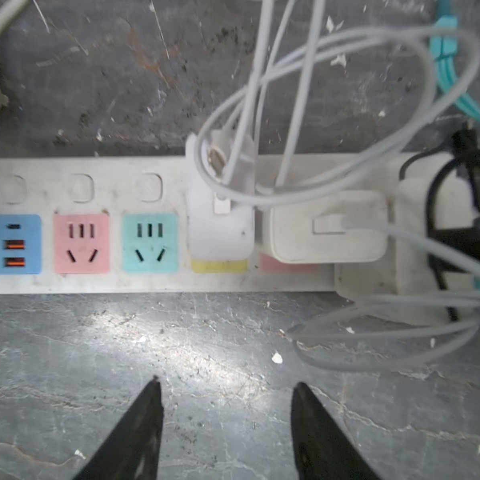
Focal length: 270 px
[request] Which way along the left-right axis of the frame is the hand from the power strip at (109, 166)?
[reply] right
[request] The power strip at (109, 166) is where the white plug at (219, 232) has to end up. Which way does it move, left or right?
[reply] left
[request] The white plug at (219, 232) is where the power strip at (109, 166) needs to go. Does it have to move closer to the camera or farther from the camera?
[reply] closer
